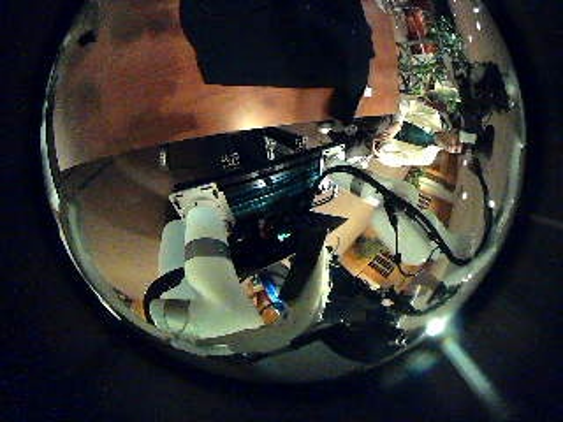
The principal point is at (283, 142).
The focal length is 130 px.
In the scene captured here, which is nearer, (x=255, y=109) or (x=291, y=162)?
(x=255, y=109)

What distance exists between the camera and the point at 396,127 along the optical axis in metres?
0.735

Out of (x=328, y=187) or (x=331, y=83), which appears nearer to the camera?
(x=331, y=83)

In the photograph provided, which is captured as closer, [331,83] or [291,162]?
[331,83]

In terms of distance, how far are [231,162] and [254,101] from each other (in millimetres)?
191

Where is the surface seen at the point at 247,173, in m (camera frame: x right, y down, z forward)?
(-0.096, 0.081, 0.340)

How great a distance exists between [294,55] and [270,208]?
434 mm

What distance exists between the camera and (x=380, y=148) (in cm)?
84.3

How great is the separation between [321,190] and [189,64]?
53.5 centimetres

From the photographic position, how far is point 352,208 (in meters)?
2.323

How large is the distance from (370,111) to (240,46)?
1.633 feet

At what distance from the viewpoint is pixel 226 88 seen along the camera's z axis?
0.725 feet

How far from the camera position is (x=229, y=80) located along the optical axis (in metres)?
0.213

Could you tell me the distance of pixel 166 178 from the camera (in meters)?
0.756

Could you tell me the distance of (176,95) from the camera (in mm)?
182

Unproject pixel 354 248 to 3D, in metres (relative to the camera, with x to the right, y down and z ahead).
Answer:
(2.255, 3.386, 3.150)

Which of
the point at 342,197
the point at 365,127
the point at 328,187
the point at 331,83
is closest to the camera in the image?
the point at 331,83

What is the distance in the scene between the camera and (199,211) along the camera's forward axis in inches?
10.06

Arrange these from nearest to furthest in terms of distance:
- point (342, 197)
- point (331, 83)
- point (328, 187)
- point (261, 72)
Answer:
point (261, 72), point (331, 83), point (328, 187), point (342, 197)

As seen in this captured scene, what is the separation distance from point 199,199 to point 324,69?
449mm

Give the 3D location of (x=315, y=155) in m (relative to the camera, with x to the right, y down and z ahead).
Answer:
(0.108, 0.045, 0.439)

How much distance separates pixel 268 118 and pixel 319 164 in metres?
0.272

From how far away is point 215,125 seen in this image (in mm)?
229
